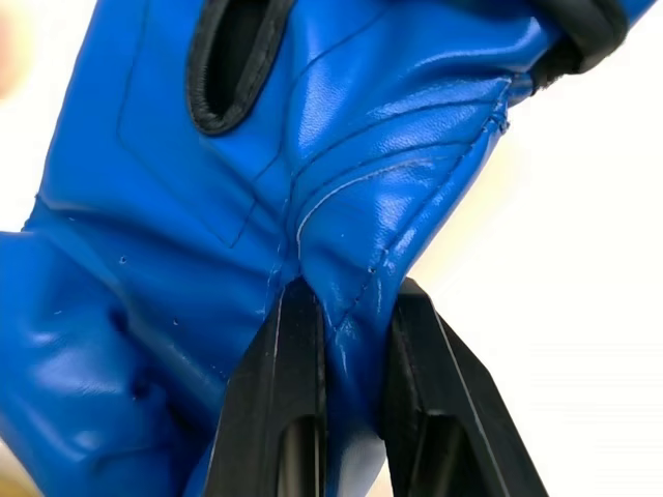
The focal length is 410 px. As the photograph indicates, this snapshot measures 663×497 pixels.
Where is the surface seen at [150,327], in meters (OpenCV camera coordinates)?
(-0.048, 0.022, 0.112)

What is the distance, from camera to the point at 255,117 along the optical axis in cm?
9.7

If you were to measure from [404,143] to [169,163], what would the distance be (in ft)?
0.220

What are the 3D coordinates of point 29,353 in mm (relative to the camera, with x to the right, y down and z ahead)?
(-69, 25, 95)

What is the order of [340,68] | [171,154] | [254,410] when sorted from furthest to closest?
1. [171,154]
2. [340,68]
3. [254,410]

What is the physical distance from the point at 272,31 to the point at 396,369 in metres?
0.079

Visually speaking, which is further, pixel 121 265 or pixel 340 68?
pixel 121 265

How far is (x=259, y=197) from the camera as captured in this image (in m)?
0.096

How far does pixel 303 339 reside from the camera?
0.065 m

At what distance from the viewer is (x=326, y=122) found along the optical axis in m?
0.082

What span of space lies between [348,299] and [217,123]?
0.188 feet

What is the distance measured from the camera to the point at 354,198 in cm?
7.3

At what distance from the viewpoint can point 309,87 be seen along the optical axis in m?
0.084

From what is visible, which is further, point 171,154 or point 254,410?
point 171,154

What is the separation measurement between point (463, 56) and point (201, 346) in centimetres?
9.0

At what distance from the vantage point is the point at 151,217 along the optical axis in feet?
0.361

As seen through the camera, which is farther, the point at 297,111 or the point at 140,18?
the point at 140,18

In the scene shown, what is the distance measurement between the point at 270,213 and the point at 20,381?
0.229 feet

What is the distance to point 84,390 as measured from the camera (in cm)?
9.3

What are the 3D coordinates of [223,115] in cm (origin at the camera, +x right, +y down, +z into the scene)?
(-2.5, -3.3, 10.1)

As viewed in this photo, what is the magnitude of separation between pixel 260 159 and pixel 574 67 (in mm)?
66

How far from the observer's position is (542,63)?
2.95 inches

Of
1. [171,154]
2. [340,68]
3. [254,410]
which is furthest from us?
[171,154]
